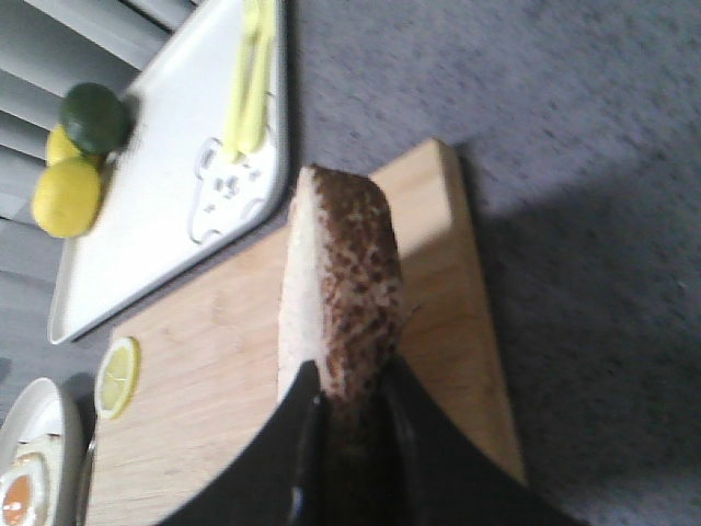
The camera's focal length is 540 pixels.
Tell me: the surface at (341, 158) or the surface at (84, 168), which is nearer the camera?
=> The surface at (341, 158)
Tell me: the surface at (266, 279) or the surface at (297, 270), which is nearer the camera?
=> The surface at (297, 270)
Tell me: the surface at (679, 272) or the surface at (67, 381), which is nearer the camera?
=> The surface at (679, 272)
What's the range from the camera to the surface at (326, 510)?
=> 9.3 centimetres
